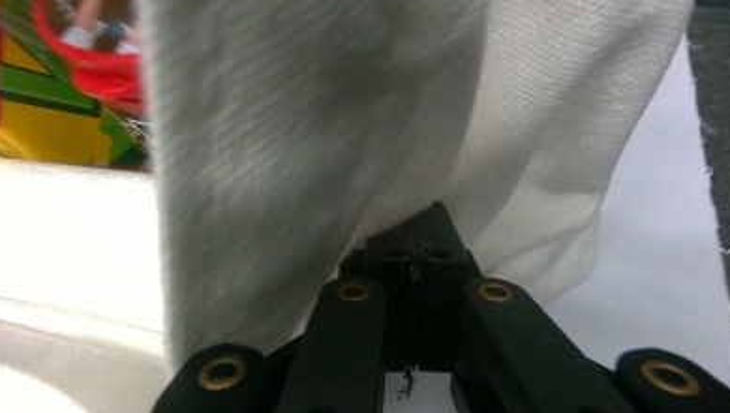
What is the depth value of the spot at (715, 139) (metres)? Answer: 0.855 metres
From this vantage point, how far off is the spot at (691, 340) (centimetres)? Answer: 11.5 centimetres
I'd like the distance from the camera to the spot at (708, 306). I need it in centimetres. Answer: 11.9 centimetres
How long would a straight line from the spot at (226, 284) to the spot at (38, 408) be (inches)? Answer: 4.0 inches
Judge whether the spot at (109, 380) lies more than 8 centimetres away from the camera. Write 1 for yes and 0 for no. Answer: 1
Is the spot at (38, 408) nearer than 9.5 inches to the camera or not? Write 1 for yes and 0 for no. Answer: 1
